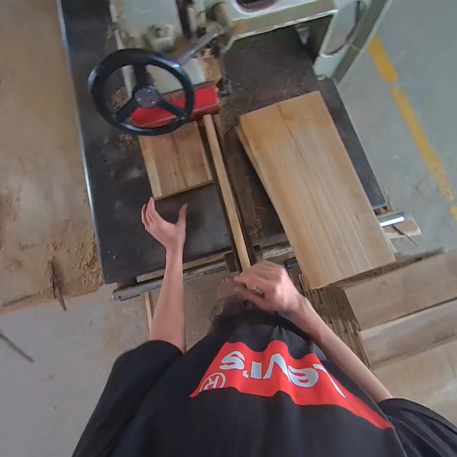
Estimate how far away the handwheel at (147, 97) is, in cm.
45.6
